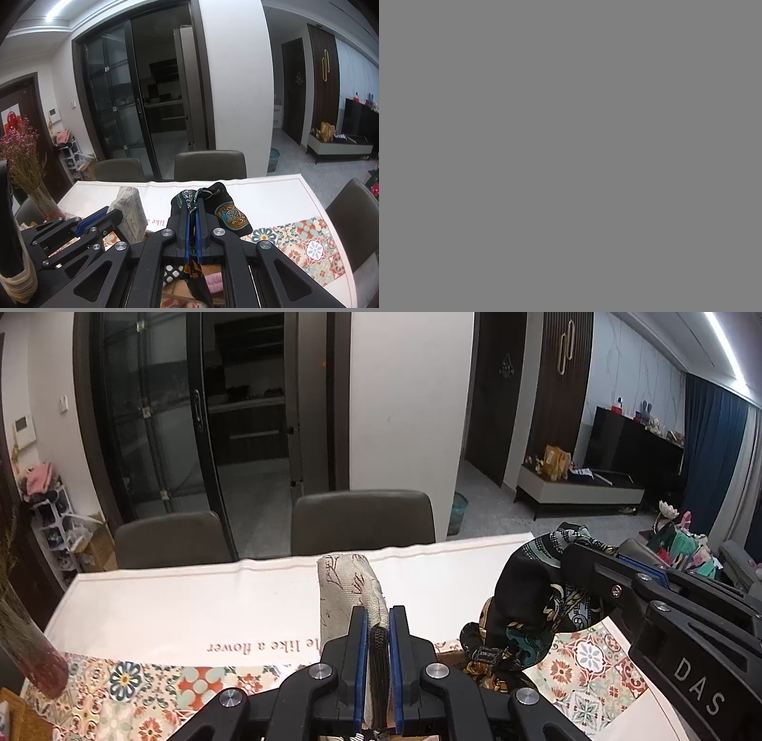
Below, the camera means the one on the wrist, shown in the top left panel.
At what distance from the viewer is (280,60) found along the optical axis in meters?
2.541

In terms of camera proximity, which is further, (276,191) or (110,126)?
(110,126)

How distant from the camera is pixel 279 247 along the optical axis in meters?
0.355

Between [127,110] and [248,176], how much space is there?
1.578 m

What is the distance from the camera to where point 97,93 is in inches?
59.12

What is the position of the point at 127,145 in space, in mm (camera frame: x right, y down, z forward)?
(-779, -107, 1799)

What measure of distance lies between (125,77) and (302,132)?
2.978 metres

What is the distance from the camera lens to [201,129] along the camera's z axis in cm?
163.3

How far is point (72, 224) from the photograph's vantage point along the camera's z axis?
0.112m

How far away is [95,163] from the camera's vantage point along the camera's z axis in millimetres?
1741

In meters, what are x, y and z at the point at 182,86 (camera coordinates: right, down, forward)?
(-0.084, -0.747, 1.529)

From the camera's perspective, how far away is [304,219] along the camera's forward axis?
0.416 metres

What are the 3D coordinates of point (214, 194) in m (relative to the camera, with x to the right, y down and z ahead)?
(0.022, 0.036, 0.132)

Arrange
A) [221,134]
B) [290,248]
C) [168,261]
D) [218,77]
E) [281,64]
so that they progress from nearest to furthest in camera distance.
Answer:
1. [168,261]
2. [290,248]
3. [218,77]
4. [221,134]
5. [281,64]

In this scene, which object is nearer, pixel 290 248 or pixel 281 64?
pixel 290 248

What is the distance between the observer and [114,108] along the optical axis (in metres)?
1.554

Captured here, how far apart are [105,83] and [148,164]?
1166 mm

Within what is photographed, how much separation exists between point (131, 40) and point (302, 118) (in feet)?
9.702

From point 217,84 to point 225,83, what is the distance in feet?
0.262

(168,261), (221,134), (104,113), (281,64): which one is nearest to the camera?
(168,261)

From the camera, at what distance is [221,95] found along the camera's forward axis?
50.22 inches

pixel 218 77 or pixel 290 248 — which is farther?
pixel 218 77

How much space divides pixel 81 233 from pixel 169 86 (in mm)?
3783
